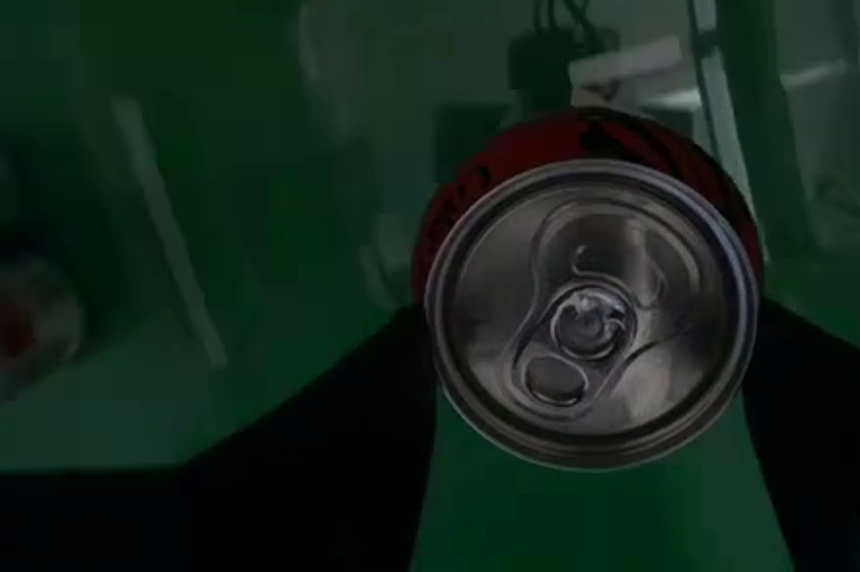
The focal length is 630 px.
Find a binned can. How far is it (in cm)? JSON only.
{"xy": [586, 263], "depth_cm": 10.5}
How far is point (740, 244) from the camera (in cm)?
9.8
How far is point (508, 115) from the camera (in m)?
0.237
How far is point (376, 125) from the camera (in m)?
0.241
